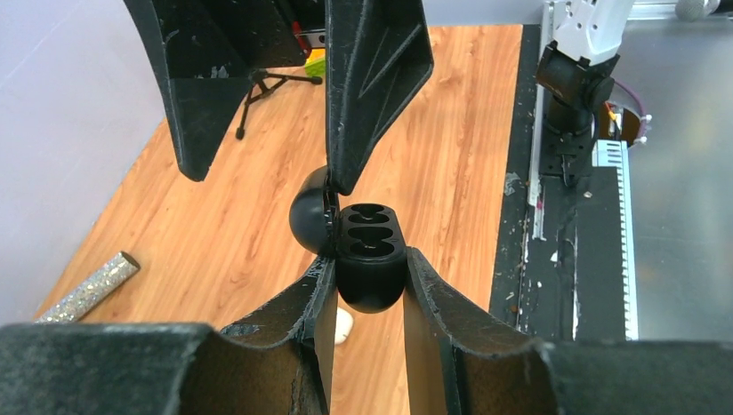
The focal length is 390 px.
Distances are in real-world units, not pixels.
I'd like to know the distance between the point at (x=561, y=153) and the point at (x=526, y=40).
Approximately 10.9 inches.
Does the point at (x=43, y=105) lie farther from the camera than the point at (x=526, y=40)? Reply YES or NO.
NO
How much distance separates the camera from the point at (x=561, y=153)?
About 22.0 inches.
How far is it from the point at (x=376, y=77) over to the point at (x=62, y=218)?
Around 28.8 inches, point to point.
